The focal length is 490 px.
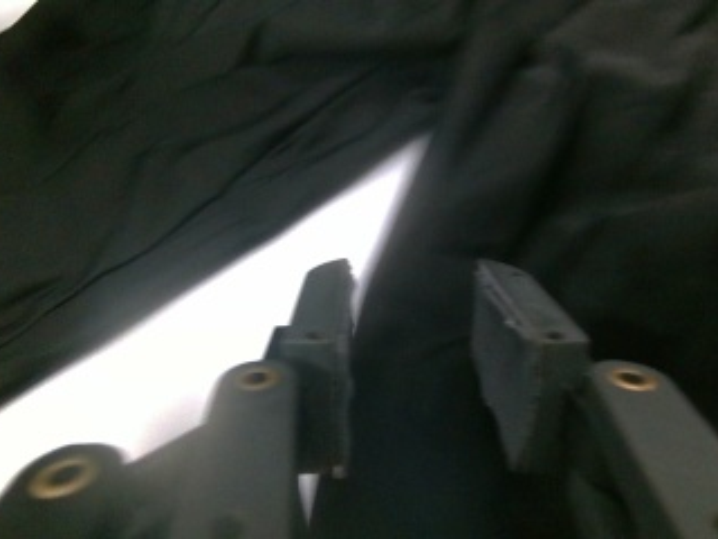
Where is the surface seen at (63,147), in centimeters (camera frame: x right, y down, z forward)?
(-10.9, -4.5, 18.1)

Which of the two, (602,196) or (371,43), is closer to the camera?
(602,196)

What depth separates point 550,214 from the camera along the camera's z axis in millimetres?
144

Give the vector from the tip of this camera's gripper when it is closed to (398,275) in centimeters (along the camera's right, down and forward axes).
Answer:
(0.0, -0.5, 2.2)

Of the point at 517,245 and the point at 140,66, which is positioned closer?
the point at 517,245

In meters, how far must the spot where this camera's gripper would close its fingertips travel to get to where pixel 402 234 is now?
0.03

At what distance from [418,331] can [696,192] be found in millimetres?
91

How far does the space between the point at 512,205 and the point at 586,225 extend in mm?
22

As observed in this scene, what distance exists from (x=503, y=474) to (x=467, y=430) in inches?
0.44

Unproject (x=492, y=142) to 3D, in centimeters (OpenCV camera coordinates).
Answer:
(4.5, -4.2, 16.2)

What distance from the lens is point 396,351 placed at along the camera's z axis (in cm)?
12.2

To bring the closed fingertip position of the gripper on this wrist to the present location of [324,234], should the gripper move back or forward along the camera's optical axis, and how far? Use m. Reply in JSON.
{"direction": "forward", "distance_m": 0.034}

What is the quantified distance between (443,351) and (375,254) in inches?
1.34

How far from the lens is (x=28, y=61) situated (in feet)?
0.65

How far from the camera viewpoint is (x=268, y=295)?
141mm

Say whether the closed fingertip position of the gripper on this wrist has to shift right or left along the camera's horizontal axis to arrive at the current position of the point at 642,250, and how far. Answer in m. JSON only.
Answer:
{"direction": "right", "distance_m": 0.063}

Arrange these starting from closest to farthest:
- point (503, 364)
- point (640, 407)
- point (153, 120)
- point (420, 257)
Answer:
point (640, 407)
point (503, 364)
point (420, 257)
point (153, 120)

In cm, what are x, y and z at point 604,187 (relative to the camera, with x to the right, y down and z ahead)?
(7.5, -2.5, 14.7)

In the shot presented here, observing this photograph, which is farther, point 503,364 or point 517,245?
point 517,245

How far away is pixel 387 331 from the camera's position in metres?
0.13

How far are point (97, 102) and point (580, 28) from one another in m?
0.19

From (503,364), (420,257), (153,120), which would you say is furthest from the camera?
(153,120)

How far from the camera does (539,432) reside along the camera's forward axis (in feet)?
0.23

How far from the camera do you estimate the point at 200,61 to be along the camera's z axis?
0.19 metres

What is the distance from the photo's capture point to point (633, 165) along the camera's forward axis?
0.489ft

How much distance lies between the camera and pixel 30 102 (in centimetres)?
19.1

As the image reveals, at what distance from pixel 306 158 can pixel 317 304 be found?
9.6 cm
